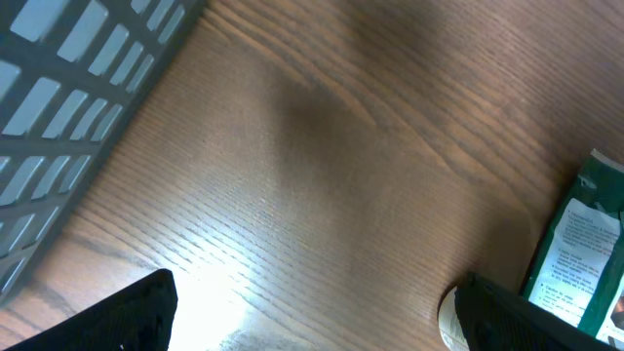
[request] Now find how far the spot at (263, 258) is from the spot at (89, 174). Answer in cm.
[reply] 14 cm
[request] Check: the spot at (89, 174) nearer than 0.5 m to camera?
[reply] yes
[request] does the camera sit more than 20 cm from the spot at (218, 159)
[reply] yes
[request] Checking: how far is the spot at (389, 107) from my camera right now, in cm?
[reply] About 26 cm from the camera.
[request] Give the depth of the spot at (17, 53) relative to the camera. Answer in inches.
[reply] That's 4 in.
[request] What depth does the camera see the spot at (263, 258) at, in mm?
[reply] It's about 254 mm away.
